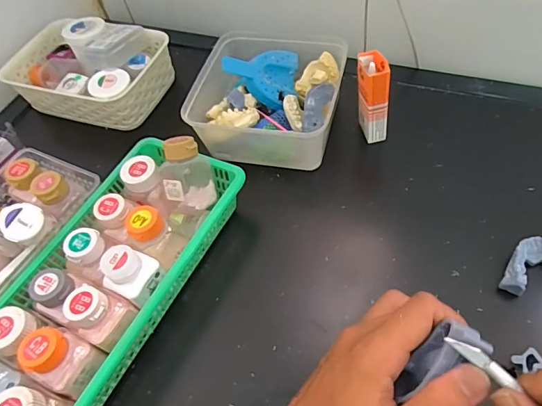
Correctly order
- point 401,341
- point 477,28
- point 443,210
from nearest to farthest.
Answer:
point 401,341, point 443,210, point 477,28

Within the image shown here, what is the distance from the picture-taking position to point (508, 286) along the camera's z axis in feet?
1.196

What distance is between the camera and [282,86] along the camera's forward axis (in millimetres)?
521

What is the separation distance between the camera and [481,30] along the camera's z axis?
49.9 cm

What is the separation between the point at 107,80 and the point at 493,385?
524mm

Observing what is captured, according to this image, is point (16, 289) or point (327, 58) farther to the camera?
point (327, 58)

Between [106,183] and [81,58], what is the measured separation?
250 millimetres

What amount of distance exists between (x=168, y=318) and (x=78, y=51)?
39.6cm

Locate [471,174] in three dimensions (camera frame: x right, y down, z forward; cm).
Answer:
(22.0, -3.2, 45.2)

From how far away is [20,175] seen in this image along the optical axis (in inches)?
17.61

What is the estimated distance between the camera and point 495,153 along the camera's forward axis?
463mm

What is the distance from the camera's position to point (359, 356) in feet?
0.820

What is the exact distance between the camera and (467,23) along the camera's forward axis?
501 mm

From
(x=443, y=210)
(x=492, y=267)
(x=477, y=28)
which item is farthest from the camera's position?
(x=477, y=28)

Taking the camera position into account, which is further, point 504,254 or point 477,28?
point 477,28

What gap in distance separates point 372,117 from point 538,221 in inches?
7.91

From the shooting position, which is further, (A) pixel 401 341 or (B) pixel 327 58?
(B) pixel 327 58

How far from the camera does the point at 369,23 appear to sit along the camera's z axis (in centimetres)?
55.4

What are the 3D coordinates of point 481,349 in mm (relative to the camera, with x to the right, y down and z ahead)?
(119, 83, 233)

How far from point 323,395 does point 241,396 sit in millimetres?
129

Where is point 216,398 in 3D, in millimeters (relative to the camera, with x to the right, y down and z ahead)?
(-46, 165, 365)

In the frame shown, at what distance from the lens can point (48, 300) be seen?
0.365 m

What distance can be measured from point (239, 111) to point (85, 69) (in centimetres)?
25.8
